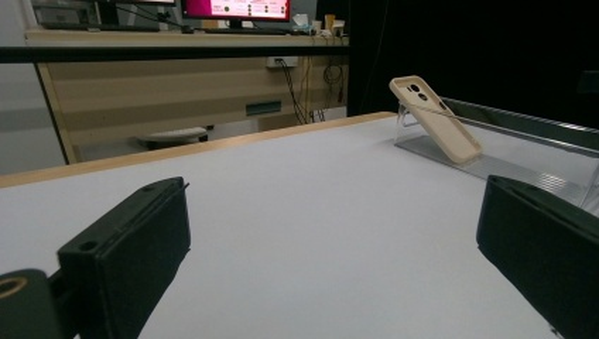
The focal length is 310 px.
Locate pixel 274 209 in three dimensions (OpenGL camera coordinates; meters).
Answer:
(-0.026, -0.042, -0.321)

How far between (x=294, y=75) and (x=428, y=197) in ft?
4.749

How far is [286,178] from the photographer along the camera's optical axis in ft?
1.272

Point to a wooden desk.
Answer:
[184,85]

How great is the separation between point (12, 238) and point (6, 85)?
114.7 cm

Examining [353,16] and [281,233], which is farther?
[353,16]

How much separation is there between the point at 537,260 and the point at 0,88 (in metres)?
1.483

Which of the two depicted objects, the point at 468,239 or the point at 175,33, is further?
the point at 175,33

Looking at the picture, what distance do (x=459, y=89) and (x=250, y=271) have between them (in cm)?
115.2

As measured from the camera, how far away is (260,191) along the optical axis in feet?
1.166

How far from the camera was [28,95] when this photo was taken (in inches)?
42.92

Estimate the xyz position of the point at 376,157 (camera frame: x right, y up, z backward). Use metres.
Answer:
(0.115, 0.018, -0.462)

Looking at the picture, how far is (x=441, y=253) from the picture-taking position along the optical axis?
265 millimetres

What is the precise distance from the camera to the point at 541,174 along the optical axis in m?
0.413

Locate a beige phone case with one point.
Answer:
(437, 116)

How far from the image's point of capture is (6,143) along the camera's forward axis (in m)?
1.102

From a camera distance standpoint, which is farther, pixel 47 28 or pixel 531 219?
pixel 47 28

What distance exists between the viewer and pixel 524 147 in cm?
41.7

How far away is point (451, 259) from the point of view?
259mm
